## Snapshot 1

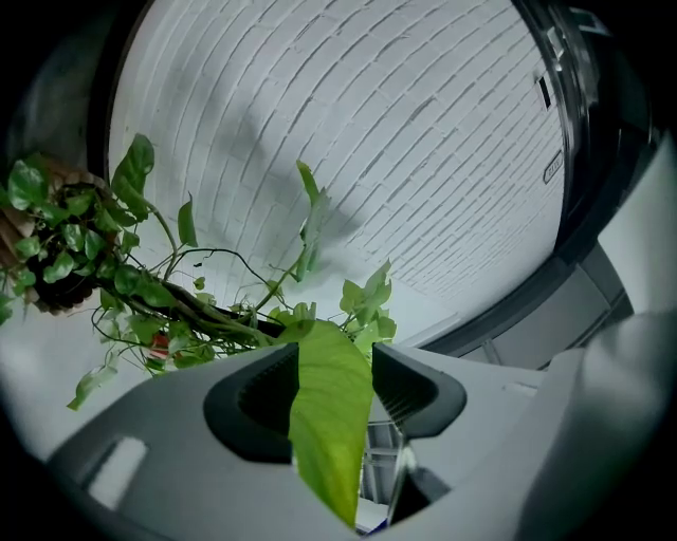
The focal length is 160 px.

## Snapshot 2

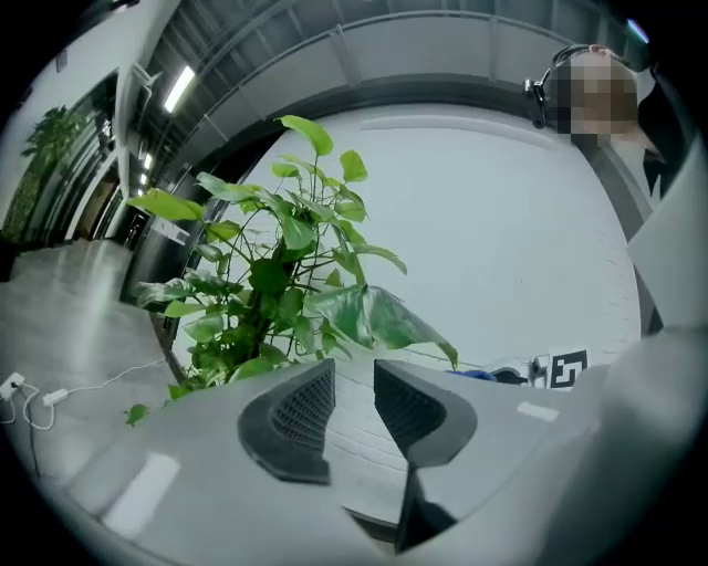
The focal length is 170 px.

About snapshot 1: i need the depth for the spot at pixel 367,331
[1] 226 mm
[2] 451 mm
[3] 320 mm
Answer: [2]
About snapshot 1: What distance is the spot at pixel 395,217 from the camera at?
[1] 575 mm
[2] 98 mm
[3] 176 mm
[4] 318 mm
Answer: [1]
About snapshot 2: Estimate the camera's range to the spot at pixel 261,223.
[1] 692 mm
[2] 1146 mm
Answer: [2]
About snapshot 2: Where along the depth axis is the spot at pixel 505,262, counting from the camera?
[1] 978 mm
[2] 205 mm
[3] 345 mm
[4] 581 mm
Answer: [4]
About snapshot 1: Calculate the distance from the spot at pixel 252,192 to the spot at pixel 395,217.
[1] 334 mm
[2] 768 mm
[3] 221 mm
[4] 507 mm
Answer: [4]
